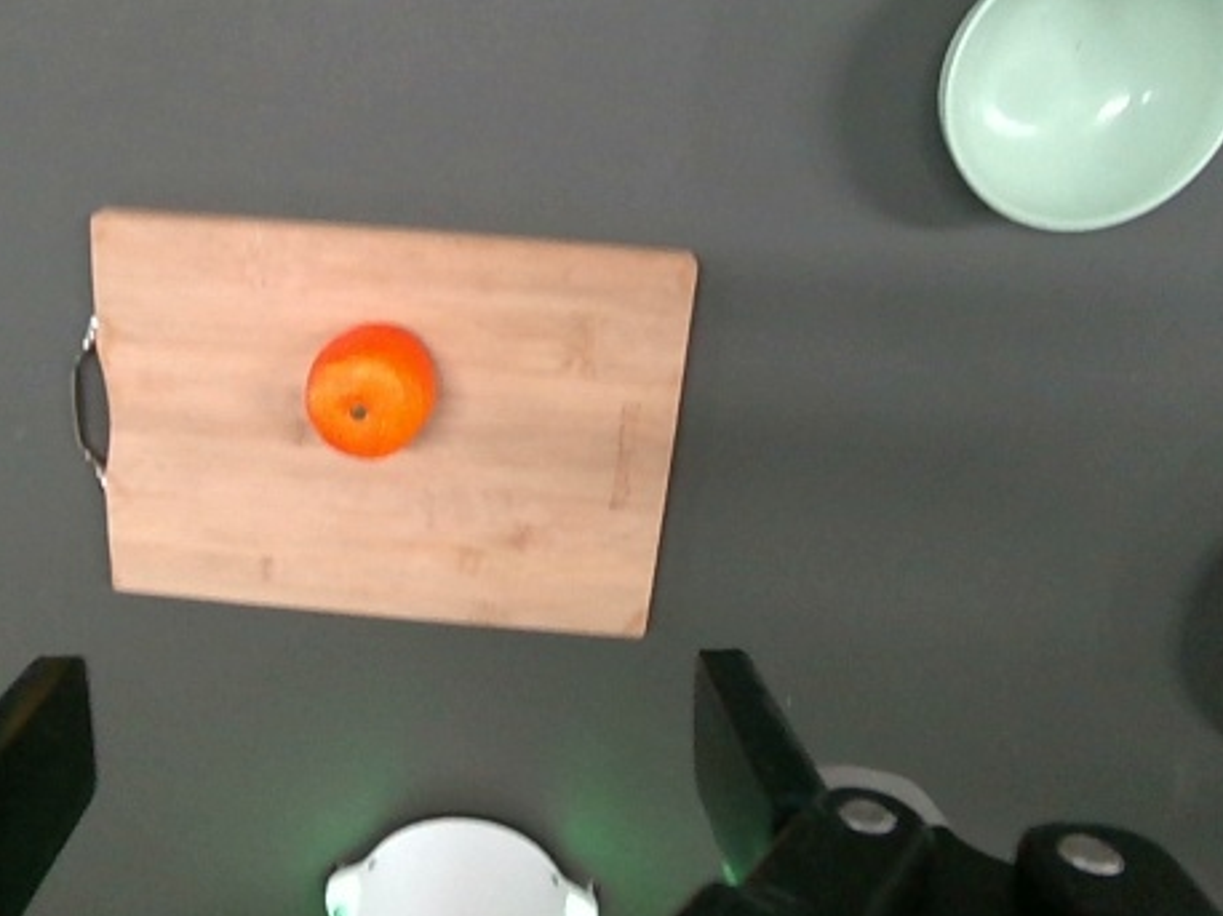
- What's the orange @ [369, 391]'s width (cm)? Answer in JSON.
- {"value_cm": 7.0}
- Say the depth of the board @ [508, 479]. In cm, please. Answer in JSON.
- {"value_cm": 59.6}
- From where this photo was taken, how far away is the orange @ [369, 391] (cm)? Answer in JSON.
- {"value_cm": 52.2}
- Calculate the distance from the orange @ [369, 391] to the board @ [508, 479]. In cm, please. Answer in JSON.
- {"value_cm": 11.8}
